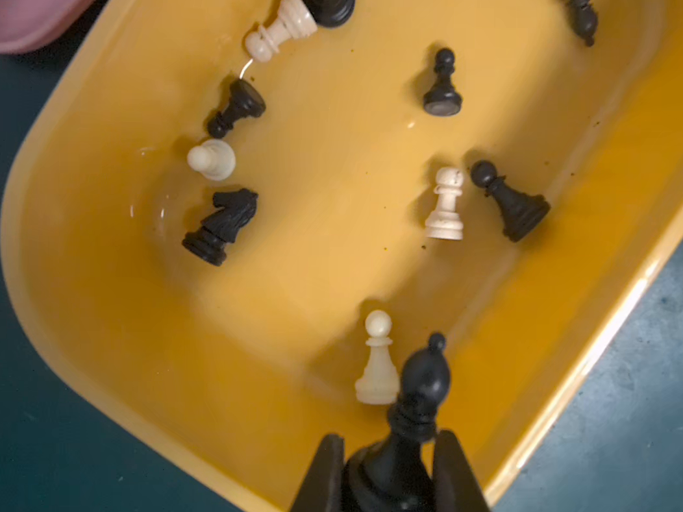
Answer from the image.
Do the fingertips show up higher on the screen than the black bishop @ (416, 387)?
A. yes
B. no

B

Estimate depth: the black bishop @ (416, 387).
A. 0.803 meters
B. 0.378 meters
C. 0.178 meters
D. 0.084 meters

D

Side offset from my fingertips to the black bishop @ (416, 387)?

0.006 meters to the right.

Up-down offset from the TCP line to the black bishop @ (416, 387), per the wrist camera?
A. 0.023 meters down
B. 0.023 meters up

B

